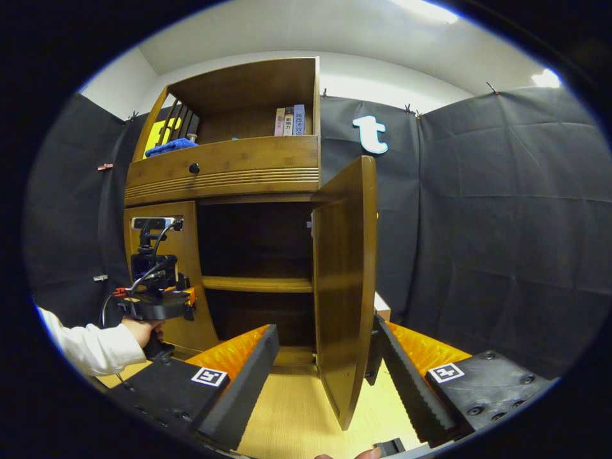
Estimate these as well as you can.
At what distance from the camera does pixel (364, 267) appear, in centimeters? ~14.9 cm
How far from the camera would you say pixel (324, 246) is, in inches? ~12.1 in
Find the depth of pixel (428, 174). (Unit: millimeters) ~1005 mm
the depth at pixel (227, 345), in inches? ~4.2 in
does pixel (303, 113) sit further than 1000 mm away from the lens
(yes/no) No
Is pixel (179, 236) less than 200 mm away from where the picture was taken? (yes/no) No
